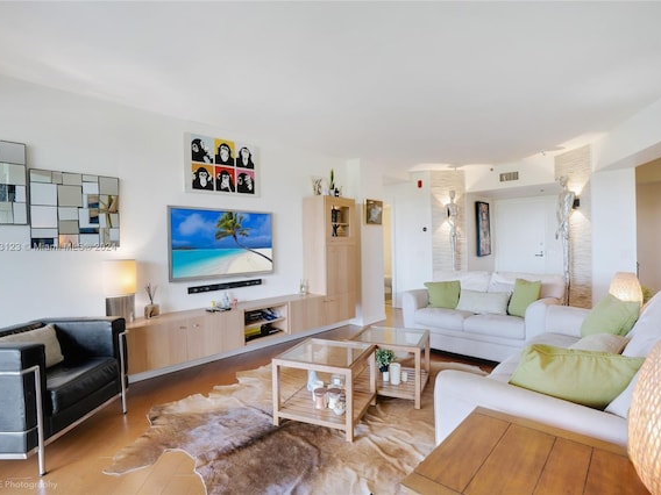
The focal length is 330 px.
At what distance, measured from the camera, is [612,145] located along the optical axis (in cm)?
401

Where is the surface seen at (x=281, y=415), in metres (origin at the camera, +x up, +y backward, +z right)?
(-1.12, -2.23, -0.33)

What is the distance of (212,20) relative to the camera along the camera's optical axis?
6.22 ft

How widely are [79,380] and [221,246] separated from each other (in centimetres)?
189

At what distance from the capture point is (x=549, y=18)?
1.88 meters

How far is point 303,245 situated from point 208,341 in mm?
1785

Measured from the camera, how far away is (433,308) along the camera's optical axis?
3.79 meters

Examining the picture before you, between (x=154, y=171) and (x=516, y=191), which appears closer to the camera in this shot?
(x=154, y=171)

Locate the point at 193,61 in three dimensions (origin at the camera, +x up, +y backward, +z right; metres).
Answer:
(1.28, -2.31, -0.93)

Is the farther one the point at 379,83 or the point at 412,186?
the point at 412,186

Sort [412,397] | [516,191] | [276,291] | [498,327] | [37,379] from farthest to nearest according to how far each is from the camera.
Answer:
[516,191] > [276,291] > [498,327] > [412,397] > [37,379]

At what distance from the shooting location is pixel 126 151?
3.15m

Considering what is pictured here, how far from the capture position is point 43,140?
2.73 metres

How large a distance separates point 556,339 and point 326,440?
1928 mm

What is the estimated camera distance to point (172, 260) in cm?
339

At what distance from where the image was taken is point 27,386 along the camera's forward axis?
71.0 inches

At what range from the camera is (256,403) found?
103 inches

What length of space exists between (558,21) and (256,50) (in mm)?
1830

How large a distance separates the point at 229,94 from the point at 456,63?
5.95ft

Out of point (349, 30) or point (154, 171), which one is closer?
point (349, 30)

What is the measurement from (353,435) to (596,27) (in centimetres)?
291

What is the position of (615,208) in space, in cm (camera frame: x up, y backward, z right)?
(54, -448, 392)

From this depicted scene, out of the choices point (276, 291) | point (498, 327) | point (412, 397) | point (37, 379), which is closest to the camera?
point (37, 379)
